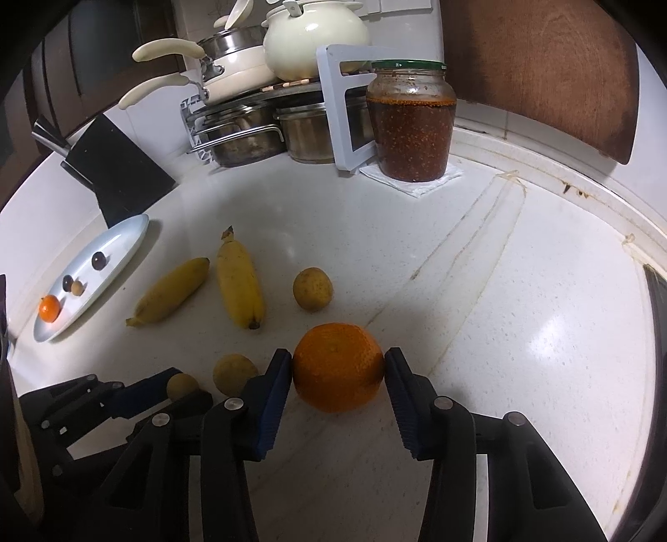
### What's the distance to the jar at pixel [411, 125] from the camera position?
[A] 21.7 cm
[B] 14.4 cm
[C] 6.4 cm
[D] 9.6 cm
[A]

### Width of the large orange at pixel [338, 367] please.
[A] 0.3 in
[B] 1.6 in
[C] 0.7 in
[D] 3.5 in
[B]

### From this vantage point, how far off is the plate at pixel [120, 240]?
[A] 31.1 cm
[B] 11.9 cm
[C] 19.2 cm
[A]

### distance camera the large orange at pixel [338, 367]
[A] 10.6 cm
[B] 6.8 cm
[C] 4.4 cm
[A]

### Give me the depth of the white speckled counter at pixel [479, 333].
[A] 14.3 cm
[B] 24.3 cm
[A]

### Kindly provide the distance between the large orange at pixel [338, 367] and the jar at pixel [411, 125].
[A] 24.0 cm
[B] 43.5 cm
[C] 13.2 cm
[A]

